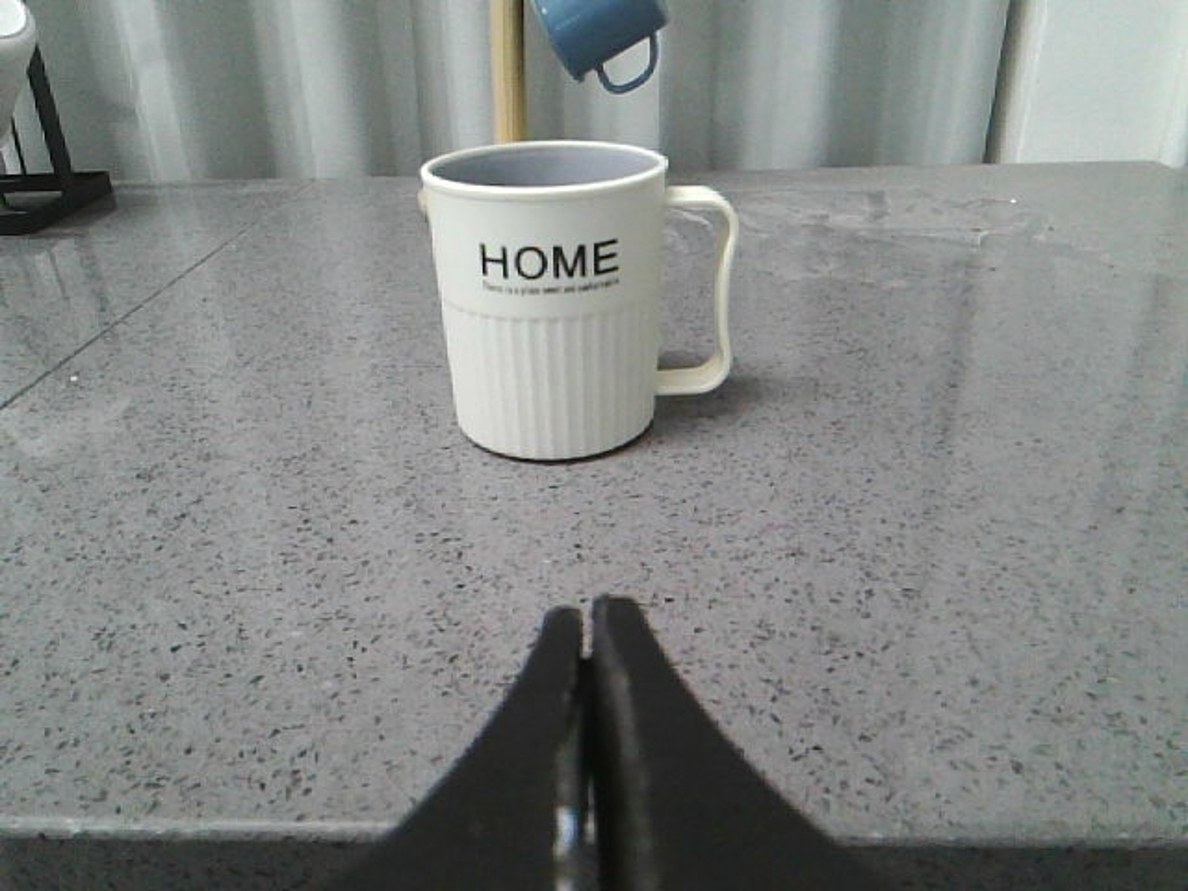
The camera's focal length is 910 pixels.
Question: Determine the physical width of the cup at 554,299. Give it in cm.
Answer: 10.4

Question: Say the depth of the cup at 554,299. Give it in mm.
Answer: 291

